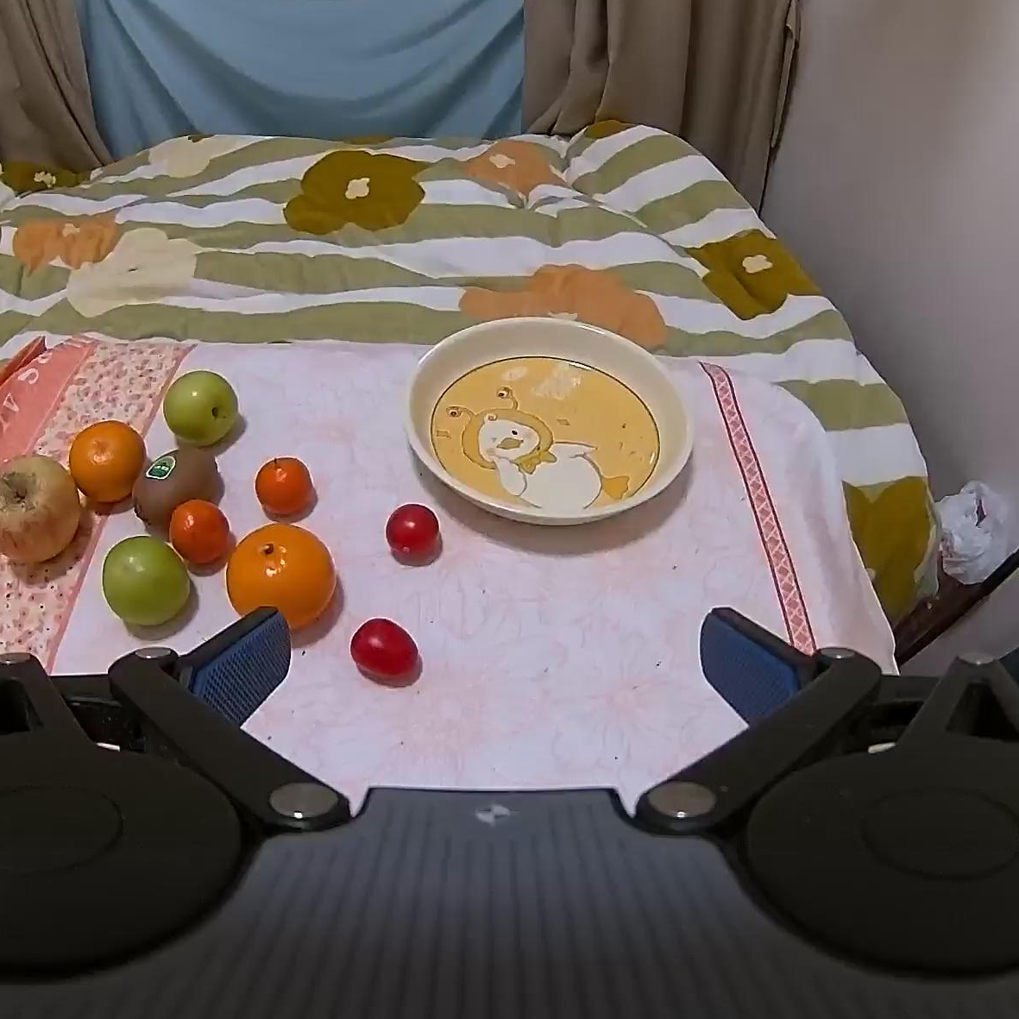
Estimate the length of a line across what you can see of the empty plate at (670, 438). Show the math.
Real span ≈ 19.7 cm
Edge pixels: (406, 421), (688, 421)
Span in the image = 688 − 406 = 282 px
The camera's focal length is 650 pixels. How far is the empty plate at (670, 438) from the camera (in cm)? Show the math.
Depth = focal length × real span / span in the image = 650 × 19.7 / 282 = 45.4 cm
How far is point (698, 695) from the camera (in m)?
0.334
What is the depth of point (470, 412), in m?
0.475
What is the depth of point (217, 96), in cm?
138.8
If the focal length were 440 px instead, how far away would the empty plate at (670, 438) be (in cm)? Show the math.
Depth = focal length × real span / span in the image = 440 × 19.7 / 282 = 30.7 cm
